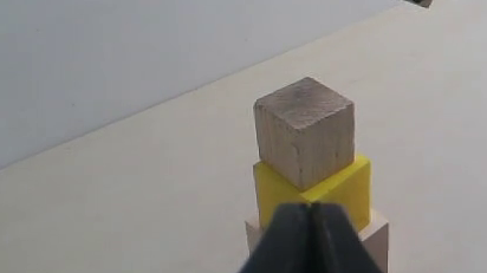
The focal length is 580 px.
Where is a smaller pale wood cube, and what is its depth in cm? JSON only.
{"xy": [375, 236], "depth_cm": 43.9}
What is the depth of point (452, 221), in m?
0.551
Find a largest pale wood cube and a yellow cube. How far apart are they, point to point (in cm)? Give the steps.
Largest pale wood cube: pixel (304, 121), depth ~ 36.9 cm
Yellow cube: pixel (346, 188), depth ~ 40.1 cm
Gap in the image plane ~ 5.6 cm
Depth gap = 40.1 - 36.9 = 3.2 cm
Total distance = sqrt(gap in the image plane**2 + depth gap**2) = sqrt(5.6**2 + 3.2**2) = 6.4 cm
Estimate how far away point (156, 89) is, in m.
0.761
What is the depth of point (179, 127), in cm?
72.0
